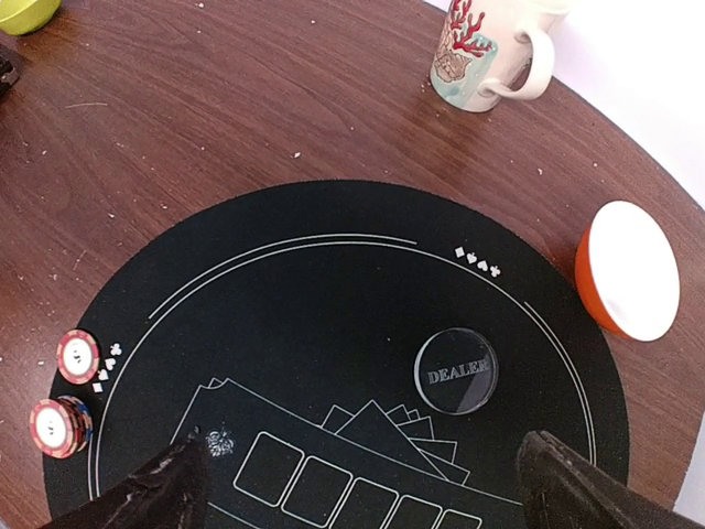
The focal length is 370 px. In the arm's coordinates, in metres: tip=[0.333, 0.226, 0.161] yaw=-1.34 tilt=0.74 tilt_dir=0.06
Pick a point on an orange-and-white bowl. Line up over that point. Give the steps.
Orange-and-white bowl: at (628, 280)
Where the gripper would land: (329, 416)
Error right in the picture ≈ 0.253 m
Error up in the picture ≈ 0.088 m
Picture right, in the arm's axes = (cos(yaw), sin(yaw)) = (cos(-1.34), sin(-1.34)) = (0.229, -0.973)
Picture up, in the arm's axes = (-sin(yaw), cos(yaw)) = (0.973, 0.229)
Move = error right × picture right + error up × picture up = 0.253 × (0.229, -0.973) + 0.088 × (0.973, 0.229) = (0.144, -0.226) m
Target = tip + move = (0.333, 0.226) + (0.144, -0.226) = (0.477, 0.000) m
Distance to move = √(0.144² + (-0.226)²) = 0.268 m
Already lined up (within 0.02 m)? 0.268 ≥ 0.02, so no
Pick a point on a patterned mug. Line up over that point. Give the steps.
Patterned mug: at (490, 38)
Where the gripper would land: (329, 416)
Error right in the picture ≈ 0.112 m
Error up in the picture ≈ 0.258 m
Picture right, in the arm's axes = (cos(yaw), sin(yaw)) = (cos(-1.34), sin(-1.34)) = (0.229, -0.973)
Picture up, in the arm's axes = (-sin(yaw), cos(yaw)) = (0.973, 0.229)
Move = error right × picture right + error up × picture up = 0.112 × (0.229, -0.973) + 0.258 × (0.973, 0.229) = (0.277, -0.050) m
Target = tip + move = (0.333, 0.226) + (0.277, -0.050) = (0.610, 0.176) m
Distance to move = √(0.277² + (-0.050)²) = 0.281 m
Already lined up (within 0.02 m)? 0.281 ≥ 0.02, so no
